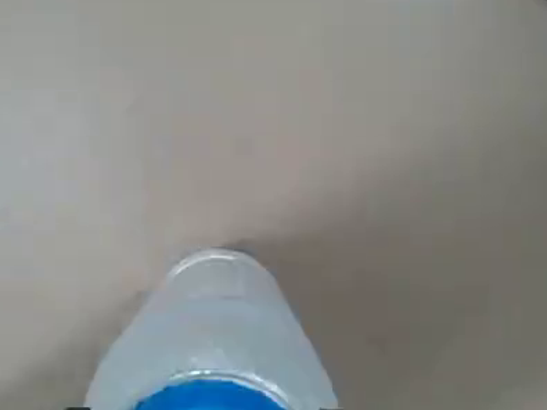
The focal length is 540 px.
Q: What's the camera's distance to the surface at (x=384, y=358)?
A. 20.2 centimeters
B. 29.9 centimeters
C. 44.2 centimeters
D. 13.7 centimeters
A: C
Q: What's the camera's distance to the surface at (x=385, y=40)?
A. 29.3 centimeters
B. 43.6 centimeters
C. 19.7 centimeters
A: B
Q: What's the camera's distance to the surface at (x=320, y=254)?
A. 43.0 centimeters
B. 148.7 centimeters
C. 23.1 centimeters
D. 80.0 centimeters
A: A
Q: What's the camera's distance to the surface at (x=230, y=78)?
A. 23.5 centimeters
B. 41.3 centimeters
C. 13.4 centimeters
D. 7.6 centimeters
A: B
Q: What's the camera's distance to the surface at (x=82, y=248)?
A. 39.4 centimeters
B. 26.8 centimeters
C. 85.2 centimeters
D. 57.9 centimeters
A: A
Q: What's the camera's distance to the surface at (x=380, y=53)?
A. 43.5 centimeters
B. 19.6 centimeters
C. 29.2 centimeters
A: A
